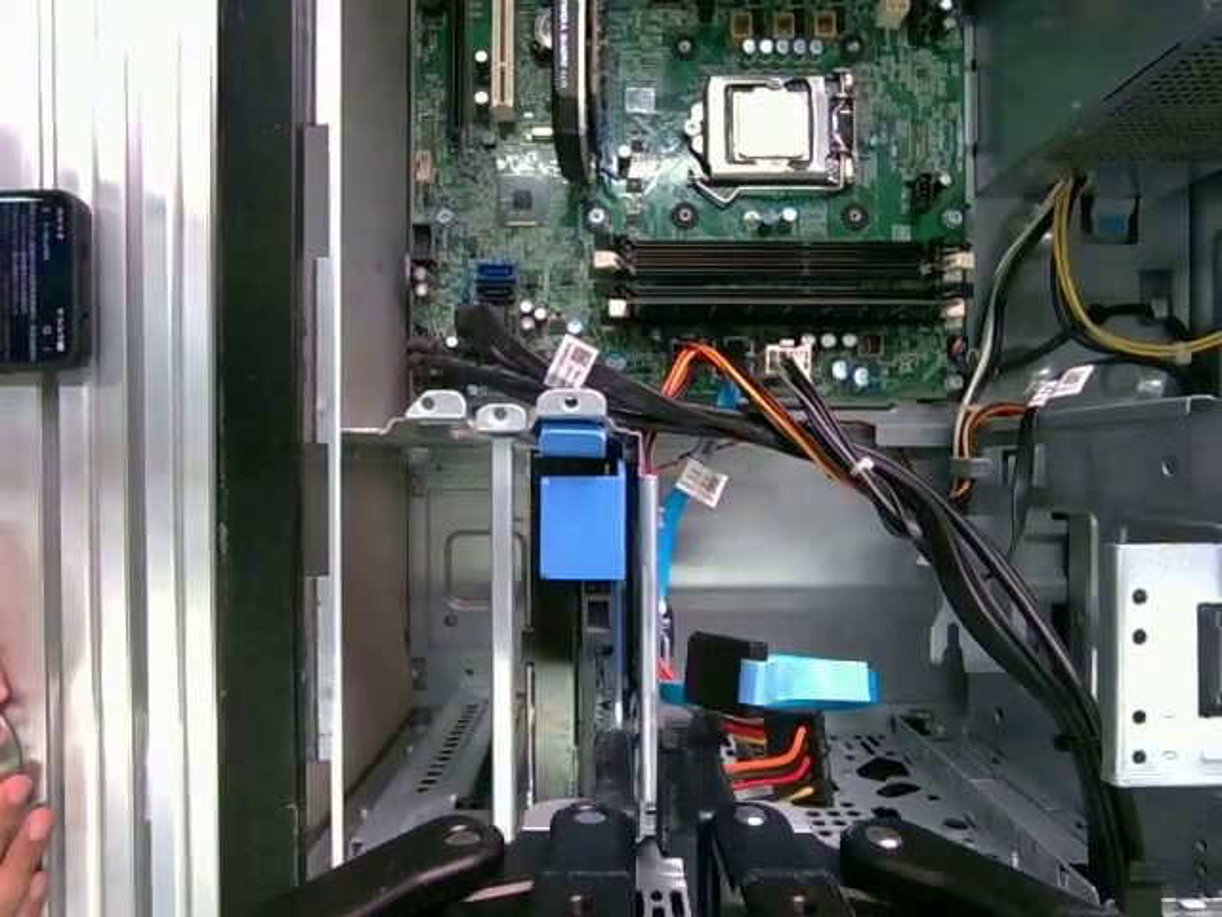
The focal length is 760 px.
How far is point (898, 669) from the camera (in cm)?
34.9
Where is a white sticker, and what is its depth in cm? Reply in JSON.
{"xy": [575, 358], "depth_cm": 25.8}
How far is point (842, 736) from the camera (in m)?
0.33
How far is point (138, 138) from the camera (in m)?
0.35
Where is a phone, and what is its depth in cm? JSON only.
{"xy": [44, 224], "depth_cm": 33.3}
